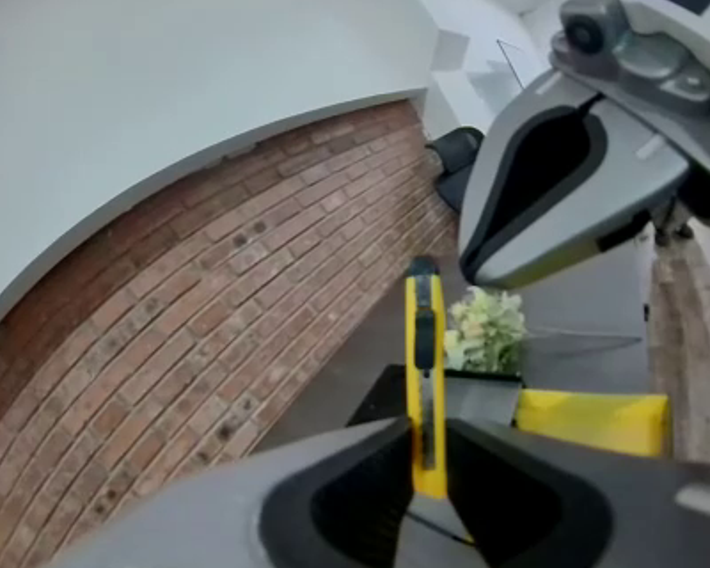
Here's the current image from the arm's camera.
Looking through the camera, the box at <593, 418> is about 22.6 centimetres away.
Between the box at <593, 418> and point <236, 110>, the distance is 97.6 centimetres.
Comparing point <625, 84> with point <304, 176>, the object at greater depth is point <304, 176>.
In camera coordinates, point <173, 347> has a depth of 64.8 centimetres.
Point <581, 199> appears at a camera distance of 7.5 centimetres.
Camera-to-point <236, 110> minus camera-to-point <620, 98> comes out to 59.1 centimetres.
